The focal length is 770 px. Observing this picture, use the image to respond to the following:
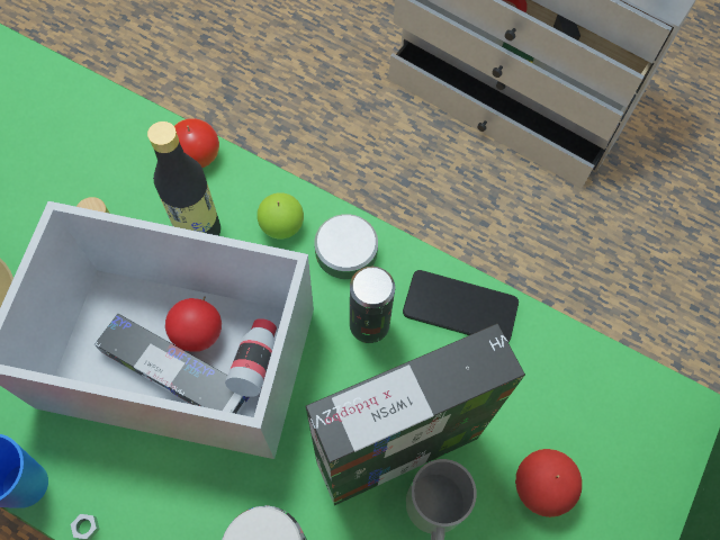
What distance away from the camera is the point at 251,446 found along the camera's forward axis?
35.04 inches

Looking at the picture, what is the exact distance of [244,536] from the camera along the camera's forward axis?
785 millimetres

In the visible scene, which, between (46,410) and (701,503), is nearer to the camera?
(701,503)

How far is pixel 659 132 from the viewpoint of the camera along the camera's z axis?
2.261 metres

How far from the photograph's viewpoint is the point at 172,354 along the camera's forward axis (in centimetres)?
95.6

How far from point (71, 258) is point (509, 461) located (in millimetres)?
591

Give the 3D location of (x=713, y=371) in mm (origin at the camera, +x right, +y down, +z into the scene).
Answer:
(923, 266, 1957)

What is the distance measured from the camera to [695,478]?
93.6cm

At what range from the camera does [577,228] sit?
2.122m

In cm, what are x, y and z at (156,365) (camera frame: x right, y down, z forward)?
(-24.6, 11.6, 95.0)

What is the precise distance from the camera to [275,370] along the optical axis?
0.811 metres

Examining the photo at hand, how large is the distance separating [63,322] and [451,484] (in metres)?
0.516

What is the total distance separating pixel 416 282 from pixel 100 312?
41.3 centimetres

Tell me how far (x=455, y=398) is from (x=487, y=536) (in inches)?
12.13

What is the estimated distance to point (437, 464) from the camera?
0.864 metres

